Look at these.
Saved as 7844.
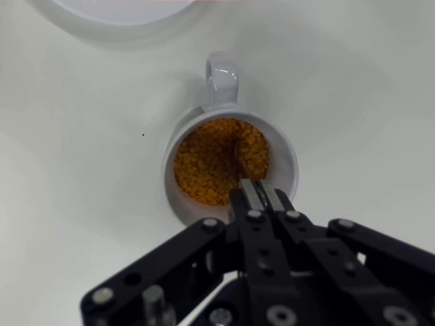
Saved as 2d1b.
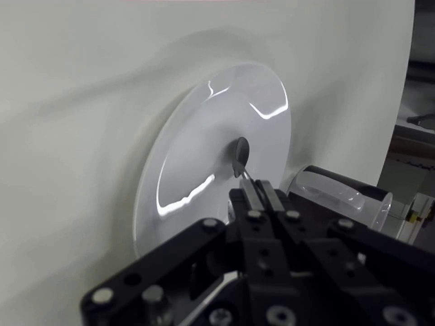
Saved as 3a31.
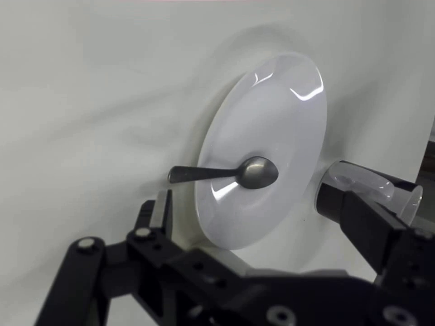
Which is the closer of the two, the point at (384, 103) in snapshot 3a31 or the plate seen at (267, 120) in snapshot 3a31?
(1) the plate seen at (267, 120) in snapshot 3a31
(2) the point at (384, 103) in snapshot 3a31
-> 1
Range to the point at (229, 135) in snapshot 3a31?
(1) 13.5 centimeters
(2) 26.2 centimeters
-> 2
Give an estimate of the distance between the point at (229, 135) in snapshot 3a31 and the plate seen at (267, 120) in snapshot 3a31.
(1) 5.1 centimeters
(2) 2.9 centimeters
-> 1
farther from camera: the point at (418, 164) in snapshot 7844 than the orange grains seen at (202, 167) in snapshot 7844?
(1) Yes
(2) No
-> 1
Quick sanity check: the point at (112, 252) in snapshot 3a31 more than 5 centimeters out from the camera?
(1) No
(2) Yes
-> 2
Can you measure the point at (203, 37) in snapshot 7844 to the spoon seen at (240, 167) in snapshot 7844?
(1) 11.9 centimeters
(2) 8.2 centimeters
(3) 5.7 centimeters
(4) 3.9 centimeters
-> 1
